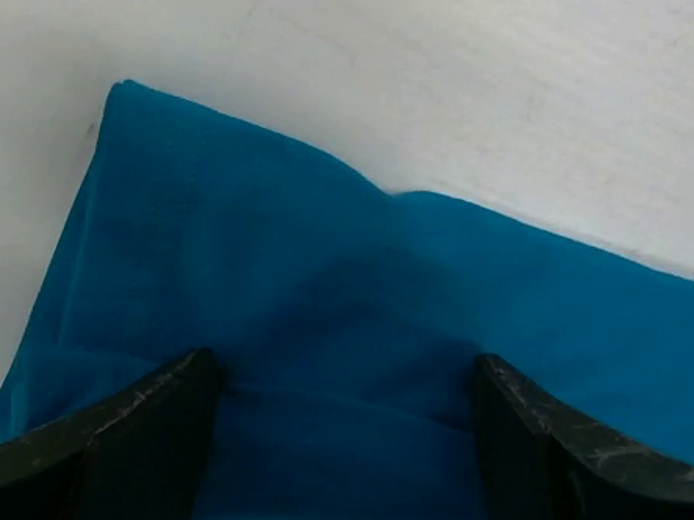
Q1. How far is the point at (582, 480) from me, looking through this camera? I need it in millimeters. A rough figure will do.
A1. 72 mm

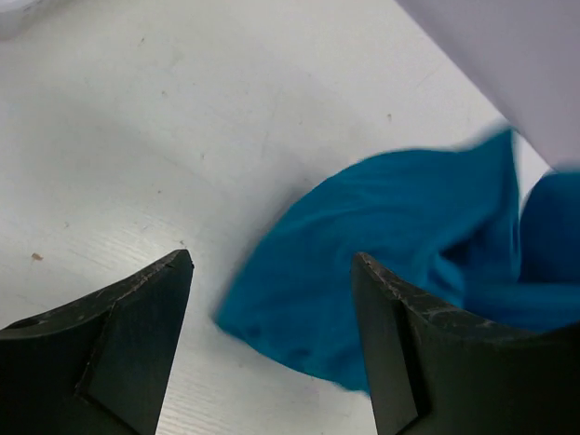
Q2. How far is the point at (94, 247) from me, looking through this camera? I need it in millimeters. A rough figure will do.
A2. 279 mm

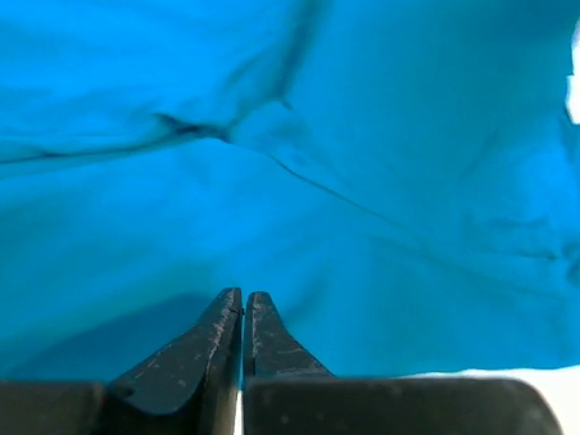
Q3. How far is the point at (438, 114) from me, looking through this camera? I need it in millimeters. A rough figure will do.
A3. 243 mm

